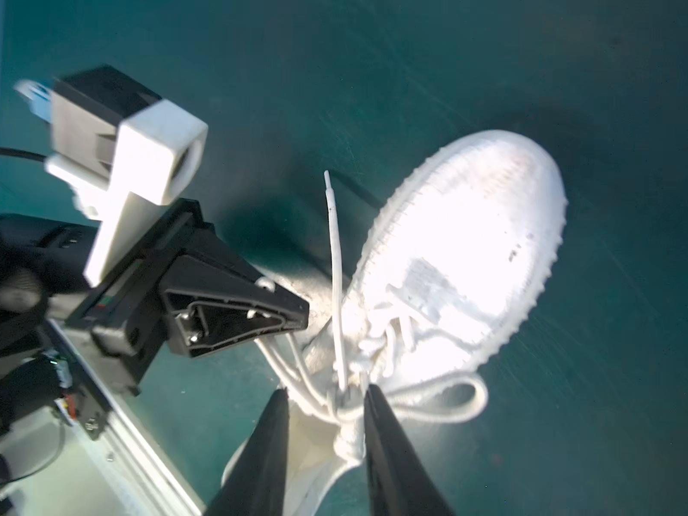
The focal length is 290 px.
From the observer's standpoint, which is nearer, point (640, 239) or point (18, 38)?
point (640, 239)

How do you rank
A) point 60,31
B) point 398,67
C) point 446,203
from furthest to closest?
point 60,31
point 398,67
point 446,203

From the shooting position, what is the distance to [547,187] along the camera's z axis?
13.6 cm

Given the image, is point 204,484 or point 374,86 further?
point 204,484

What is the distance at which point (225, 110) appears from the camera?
0.723 feet

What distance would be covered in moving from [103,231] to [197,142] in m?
0.06

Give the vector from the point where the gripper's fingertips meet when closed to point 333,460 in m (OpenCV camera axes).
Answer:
(0.001, 0.059, 0.068)

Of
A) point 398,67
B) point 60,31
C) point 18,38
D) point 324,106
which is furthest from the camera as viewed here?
point 18,38

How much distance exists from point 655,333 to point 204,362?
0.33 metres

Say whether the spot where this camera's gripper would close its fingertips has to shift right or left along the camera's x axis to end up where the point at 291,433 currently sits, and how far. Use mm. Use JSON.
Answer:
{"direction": "left", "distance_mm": 23}

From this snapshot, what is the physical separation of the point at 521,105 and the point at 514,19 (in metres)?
0.04

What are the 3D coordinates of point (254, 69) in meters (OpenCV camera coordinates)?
(-0.067, -0.133, 0.204)

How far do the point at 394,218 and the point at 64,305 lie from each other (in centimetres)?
18.2

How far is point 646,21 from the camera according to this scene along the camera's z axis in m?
0.13

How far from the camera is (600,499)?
0.19 m

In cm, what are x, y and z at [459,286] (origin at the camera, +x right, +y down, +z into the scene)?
(6.0, 1.3, 15.7)

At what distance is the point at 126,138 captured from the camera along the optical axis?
0.10 meters

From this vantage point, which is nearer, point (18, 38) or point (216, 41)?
point (216, 41)

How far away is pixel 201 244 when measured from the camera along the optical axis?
15.9cm

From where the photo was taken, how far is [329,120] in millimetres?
193

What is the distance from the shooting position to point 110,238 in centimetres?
12.0

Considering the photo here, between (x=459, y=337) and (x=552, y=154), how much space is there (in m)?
0.10

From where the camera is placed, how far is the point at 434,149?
17.5 centimetres

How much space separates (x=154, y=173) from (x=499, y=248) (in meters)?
0.16

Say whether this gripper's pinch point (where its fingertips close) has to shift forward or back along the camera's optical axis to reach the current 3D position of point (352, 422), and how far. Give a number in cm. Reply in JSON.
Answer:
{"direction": "forward", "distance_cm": 5.9}

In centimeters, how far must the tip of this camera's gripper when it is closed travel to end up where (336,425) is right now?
8.8

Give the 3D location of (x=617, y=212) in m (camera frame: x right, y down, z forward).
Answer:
(0.136, -0.022, 0.153)
